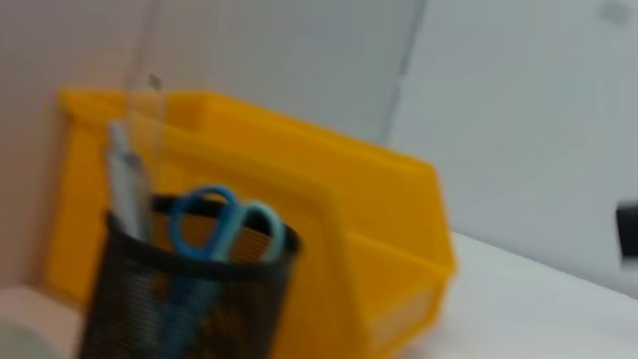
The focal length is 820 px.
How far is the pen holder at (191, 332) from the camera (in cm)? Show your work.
Physical size ≈ 7.4 cm
Opposite edges: (92, 299), (272, 346)
Size in the image = √((272 − 92)² + (346 − 299)²) = 186 px
Depth = focal length × physical size ÷ size in the image = 820 × 7.4 ÷ 186 = 32.6 cm
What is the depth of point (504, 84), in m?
0.852
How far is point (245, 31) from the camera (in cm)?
61.5
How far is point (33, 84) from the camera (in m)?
0.456
